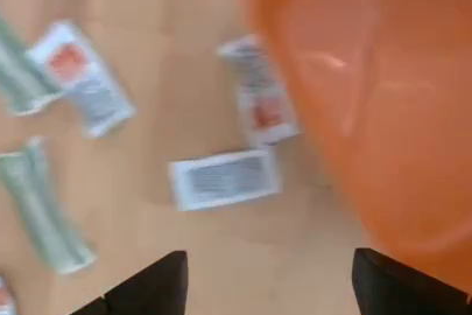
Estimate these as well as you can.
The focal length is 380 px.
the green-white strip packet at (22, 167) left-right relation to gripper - Left.
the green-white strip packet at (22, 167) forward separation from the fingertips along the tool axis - 5 inches.
